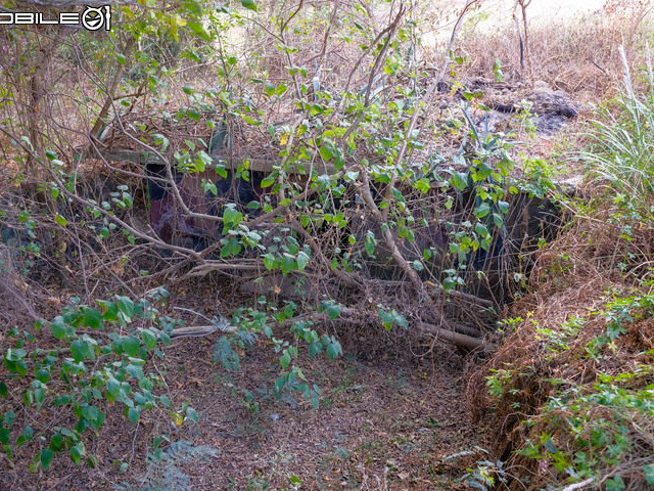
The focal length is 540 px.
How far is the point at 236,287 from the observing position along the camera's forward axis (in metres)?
4.78

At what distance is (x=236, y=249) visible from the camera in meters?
2.78

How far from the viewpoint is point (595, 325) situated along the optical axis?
2.62 meters

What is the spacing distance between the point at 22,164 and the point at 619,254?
4.03 m

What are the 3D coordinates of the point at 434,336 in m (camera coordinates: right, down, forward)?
(0.84, 0.70, 4.17)

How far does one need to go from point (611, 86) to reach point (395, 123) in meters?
2.92

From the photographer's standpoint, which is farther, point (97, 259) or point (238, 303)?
point (238, 303)

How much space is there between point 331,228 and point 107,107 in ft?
6.32

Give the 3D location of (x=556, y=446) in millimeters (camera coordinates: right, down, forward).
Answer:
(892, 781, 2087)

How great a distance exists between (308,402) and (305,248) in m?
1.27

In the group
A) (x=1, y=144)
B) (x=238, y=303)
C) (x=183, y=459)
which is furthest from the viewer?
(x=238, y=303)

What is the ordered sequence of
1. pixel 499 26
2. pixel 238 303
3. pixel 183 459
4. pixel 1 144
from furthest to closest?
pixel 499 26 > pixel 238 303 > pixel 1 144 > pixel 183 459

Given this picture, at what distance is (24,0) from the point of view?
221 centimetres

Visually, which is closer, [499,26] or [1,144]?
[1,144]

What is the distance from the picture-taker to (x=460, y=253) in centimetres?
362

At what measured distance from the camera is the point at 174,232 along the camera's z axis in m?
4.87

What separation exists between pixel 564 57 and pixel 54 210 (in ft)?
18.5

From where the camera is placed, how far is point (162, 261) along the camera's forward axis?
15.5 feet

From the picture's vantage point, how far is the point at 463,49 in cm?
641

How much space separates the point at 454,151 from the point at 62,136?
119 inches

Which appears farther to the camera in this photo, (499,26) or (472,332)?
(499,26)

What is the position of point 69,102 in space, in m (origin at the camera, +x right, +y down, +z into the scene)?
(-2.11, -1.17, 4.45)

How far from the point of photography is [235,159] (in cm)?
438
